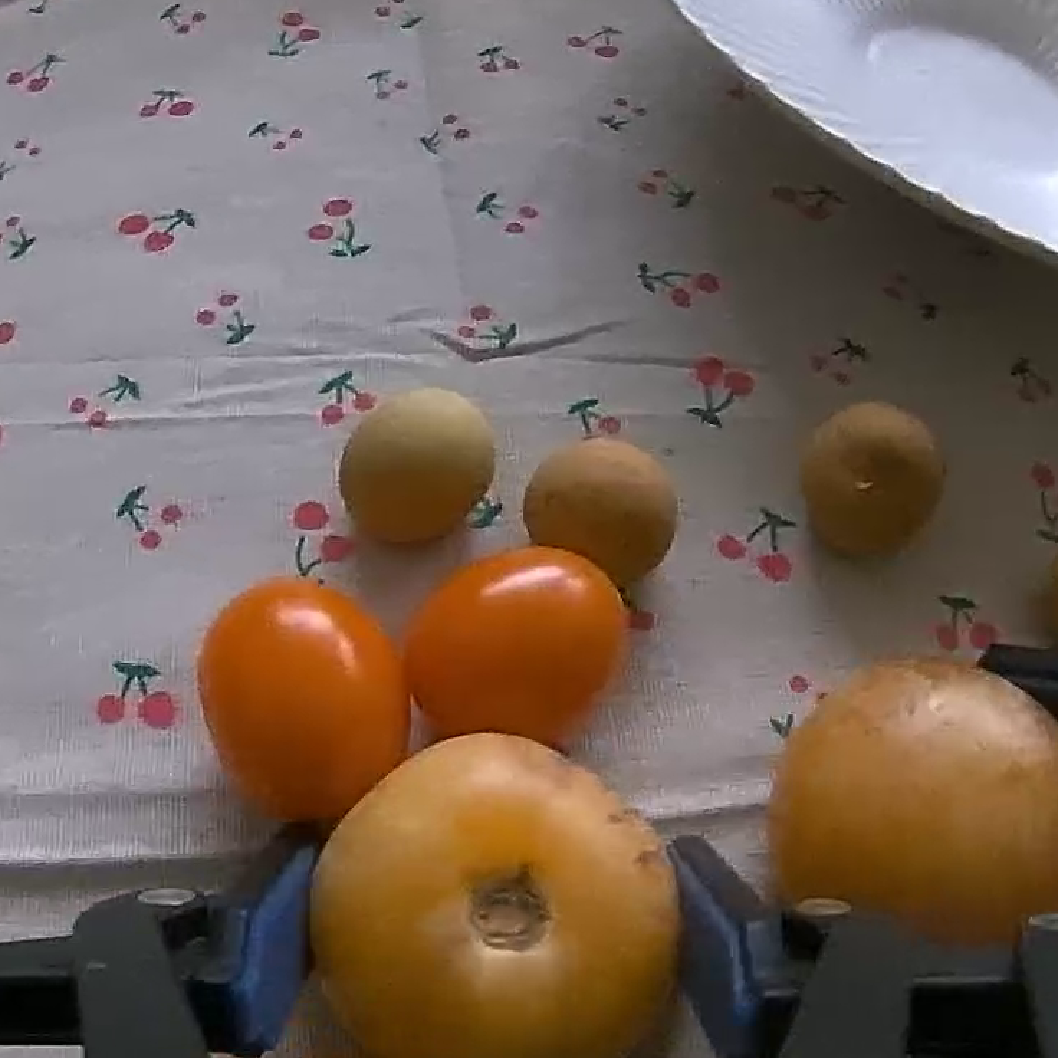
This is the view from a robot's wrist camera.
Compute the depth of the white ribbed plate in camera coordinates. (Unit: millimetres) 271 mm from the camera.
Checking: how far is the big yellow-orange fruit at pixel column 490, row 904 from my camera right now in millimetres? It's about 133 mm away.
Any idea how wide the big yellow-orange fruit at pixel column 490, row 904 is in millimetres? My estimate is 48 mm.
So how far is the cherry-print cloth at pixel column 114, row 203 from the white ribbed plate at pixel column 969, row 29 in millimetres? 253 mm
